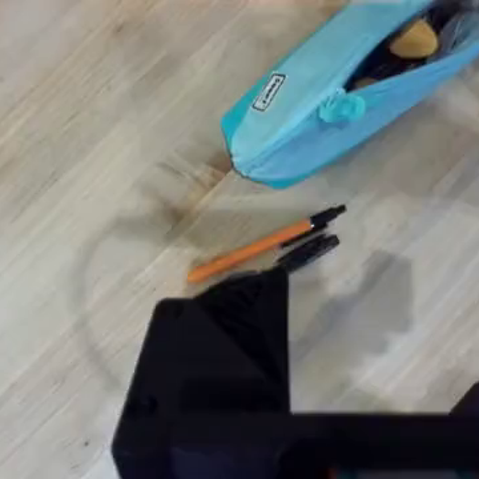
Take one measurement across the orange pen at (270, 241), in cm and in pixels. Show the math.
Actual size ~ 14.5 cm
Endpoints: (188, 278), (345, 209)
Size in pixels = sqrt((345 - 188)**2 + (278 - 209)**2) = 171 px
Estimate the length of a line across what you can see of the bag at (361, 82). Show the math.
Actual size ~ 8.6 cm
Endpoints: (322, 26), (388, 121)
Size in pixels = sqrt((388 - 322)**2 + (121 - 26)**2) = 116 px
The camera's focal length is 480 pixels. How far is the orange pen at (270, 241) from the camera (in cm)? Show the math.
Distance from the camera = focal length * actual size / size in pixels = 480 * 14.5 / 171 = 40.7 cm
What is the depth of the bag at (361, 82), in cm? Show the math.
Distance from the camera = focal length * actual size / size in pixels = 480 * 8.6 / 116 = 35.6 cm
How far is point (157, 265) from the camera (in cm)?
39.9
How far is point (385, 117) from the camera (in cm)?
37.6
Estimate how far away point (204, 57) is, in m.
0.409
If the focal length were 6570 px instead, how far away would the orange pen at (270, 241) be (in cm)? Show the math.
Distance from the camera = focal length * actual size / size in pixels = 6570 * 14.5 / 171 = 557.1 cm
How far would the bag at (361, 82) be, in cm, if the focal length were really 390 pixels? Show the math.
Distance from the camera = focal length * actual size / size in pixels = 390 * 8.6 / 116 = 28.9 cm
